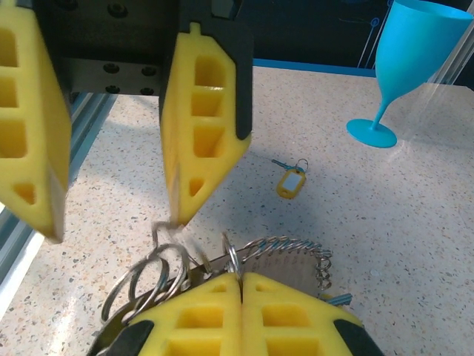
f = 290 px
[request] Tapping the yellow tag at (292,182) on its right side as the camera sees it: will that move the yellow tag at (292,182) away from the blue goblet?
a: yes
b: no
[reply] a
[request] A vertical partition drawn in the image halfway between the blue goblet and the yellow tag at (292,182) splits the picture in two. Which part holds the blue goblet: left or right?
a: right
b: left
[reply] a
[request] Rotate this image 180 degrees: would the yellow tag at (292,182) then appear higher than the blue goblet?
a: yes
b: no
[reply] a
